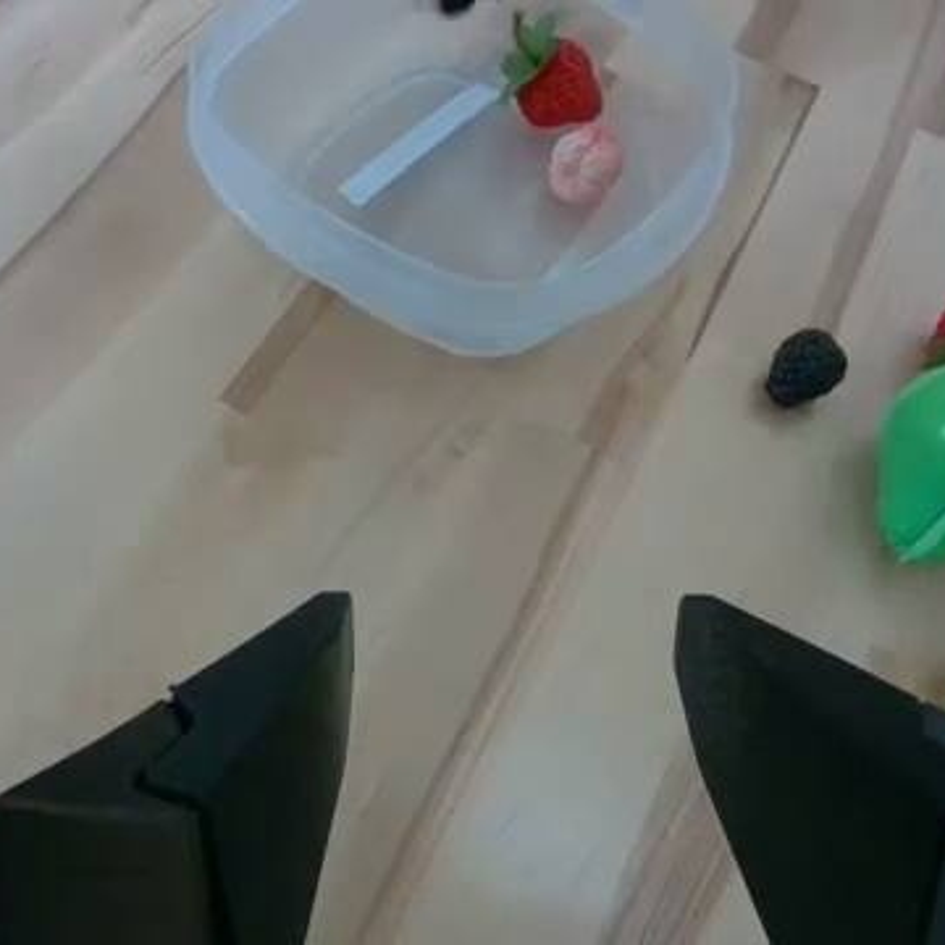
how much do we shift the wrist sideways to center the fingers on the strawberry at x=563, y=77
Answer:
34 mm right
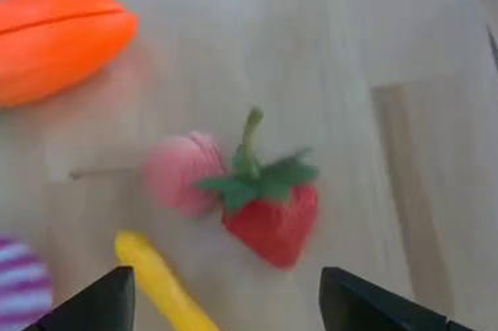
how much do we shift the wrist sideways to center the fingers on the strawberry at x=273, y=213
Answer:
13 mm right
